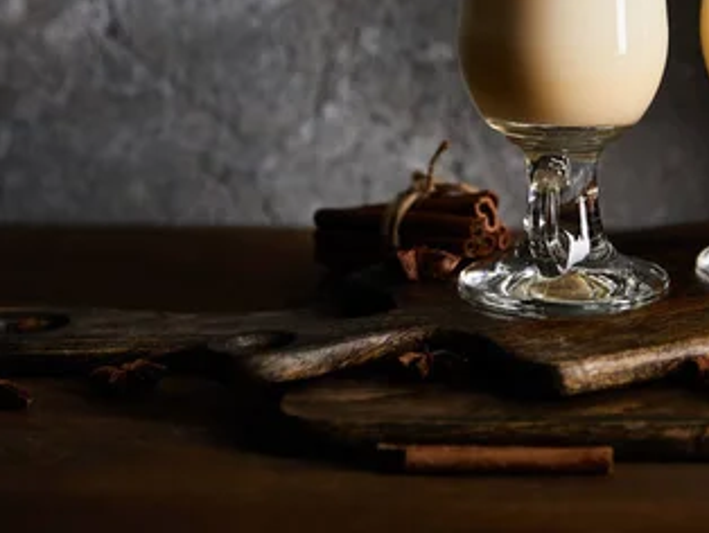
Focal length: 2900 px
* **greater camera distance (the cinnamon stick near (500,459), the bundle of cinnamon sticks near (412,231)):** bundle of cinnamon sticks
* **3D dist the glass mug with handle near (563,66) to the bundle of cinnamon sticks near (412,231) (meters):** 0.120
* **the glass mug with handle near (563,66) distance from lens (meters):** 0.990
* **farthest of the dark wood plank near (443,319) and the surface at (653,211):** surface at (653,211)
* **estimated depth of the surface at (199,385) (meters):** 0.966
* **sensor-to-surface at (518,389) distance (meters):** 0.933
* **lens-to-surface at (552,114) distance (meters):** 0.997
